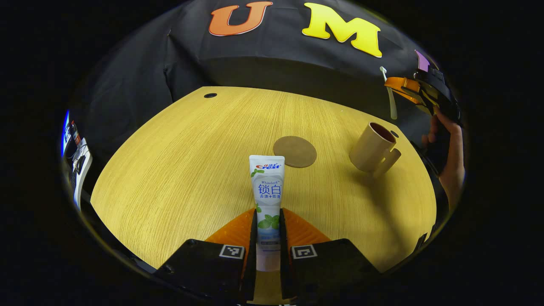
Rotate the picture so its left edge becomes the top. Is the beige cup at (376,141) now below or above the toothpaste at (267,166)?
Below.
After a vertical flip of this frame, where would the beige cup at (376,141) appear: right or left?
Right.
